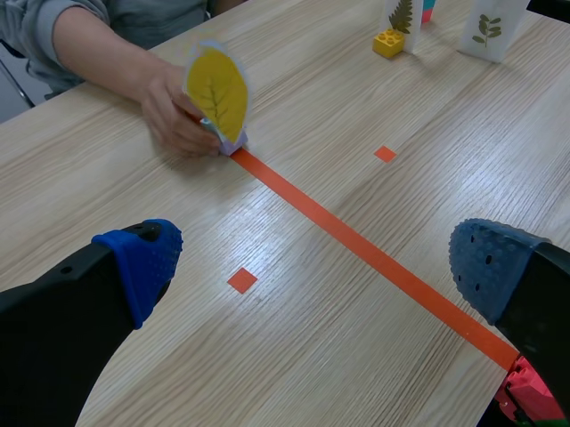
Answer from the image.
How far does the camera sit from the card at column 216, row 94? 316 mm
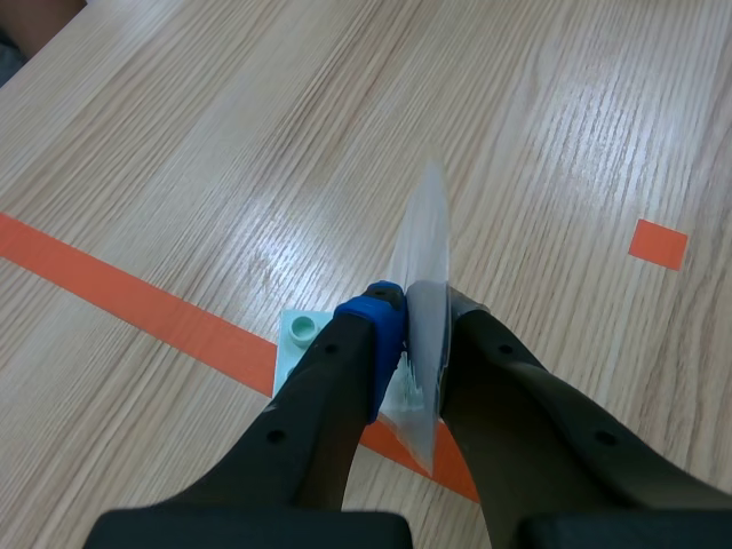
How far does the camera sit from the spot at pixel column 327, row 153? 234 mm
